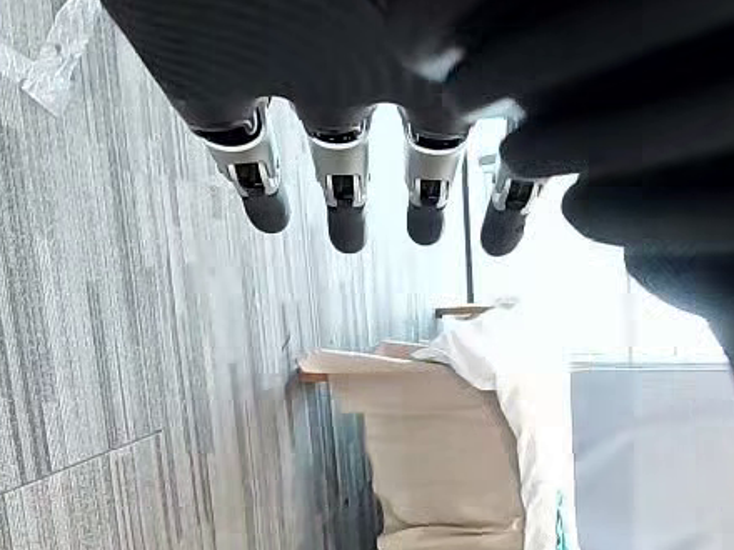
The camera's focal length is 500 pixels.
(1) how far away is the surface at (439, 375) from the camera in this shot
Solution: 123.6 cm
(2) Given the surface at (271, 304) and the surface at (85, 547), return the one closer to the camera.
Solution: the surface at (85, 547)
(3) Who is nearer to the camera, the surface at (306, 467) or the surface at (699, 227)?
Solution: the surface at (699, 227)
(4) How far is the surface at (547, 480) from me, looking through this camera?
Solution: 119.1 cm
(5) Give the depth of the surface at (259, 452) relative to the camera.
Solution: 110.6 cm
